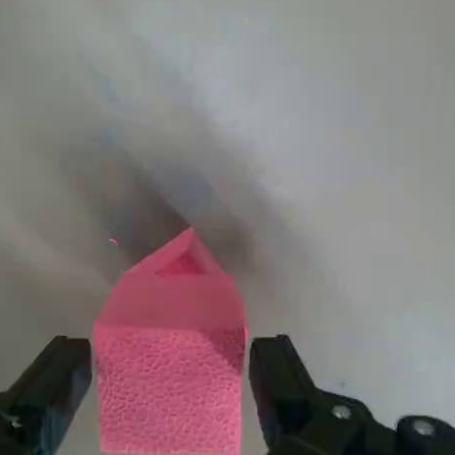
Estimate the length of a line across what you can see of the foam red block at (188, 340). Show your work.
Physical size ~ 5.9 cm
Opposite edges: (93, 339), (244, 342)
Apparent size = sqrt((244 - 93)**2 + (342 - 339)**2) = 151 px
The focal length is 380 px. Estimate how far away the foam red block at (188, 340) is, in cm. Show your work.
Distance from the camera = focal length * physical size / apparent size = 380 * 5.9 / 151 = 14.8 cm
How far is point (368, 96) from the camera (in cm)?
24.0
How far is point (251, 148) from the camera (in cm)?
24.9
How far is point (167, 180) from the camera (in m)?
0.26
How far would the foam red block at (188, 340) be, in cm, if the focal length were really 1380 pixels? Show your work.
Distance from the camera = focal length * physical size / apparent size = 1380 * 5.9 / 151 = 53.9 cm
